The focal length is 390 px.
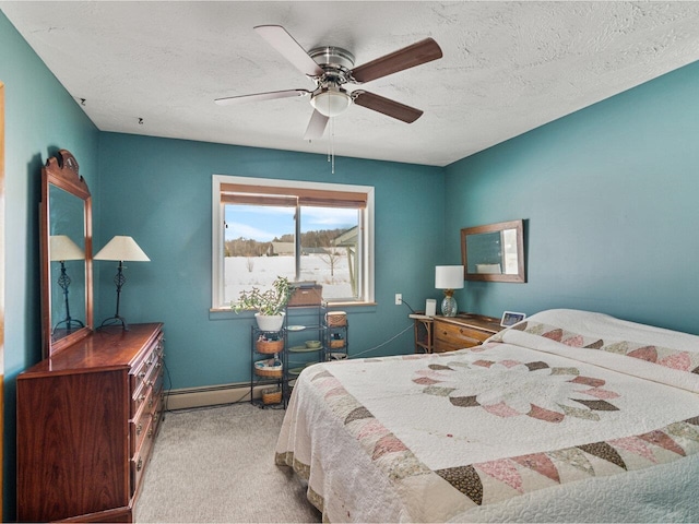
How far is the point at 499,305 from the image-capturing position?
3.75 meters

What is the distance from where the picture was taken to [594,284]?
2.83 m

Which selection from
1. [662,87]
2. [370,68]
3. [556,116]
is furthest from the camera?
[556,116]

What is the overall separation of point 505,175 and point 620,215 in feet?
3.99

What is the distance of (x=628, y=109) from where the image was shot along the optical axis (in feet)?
8.50

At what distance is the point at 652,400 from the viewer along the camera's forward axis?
170 centimetres

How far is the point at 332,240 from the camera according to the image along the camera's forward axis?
4.24 meters

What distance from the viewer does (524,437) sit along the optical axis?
1.36 m

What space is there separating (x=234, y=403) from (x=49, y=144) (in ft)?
8.27

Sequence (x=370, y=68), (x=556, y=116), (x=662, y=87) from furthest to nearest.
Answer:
(x=556, y=116) → (x=662, y=87) → (x=370, y=68)

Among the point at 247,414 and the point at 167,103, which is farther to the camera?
the point at 247,414

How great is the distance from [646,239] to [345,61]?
2177 millimetres

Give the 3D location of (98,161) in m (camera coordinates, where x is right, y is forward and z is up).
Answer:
(-2.15, 3.33, 0.87)

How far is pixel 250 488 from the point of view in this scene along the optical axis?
2236 mm

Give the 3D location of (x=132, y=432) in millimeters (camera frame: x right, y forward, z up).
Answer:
(-1118, 2000, -882)

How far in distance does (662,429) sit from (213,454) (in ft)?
8.24

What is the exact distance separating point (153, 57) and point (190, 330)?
2295 mm

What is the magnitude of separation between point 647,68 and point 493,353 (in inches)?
77.1

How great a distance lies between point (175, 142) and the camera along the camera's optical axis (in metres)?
3.55

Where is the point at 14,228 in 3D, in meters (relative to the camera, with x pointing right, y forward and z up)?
(-1.61, 1.86, 0.16)

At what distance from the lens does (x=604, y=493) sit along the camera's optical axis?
3.69 feet

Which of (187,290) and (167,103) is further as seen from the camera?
(187,290)

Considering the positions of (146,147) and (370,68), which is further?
(146,147)
